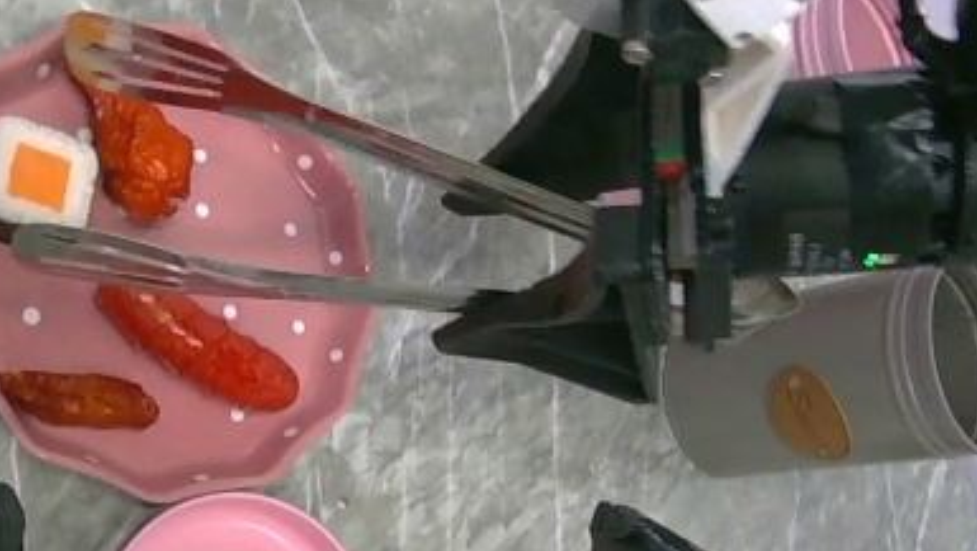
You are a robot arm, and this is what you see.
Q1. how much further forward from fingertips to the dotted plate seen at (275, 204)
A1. Around 26.9 cm to go.

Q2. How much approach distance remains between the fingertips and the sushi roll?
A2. Looks like 21.1 cm.

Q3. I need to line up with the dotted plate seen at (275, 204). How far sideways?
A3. About 2.7 cm to the left, I think.

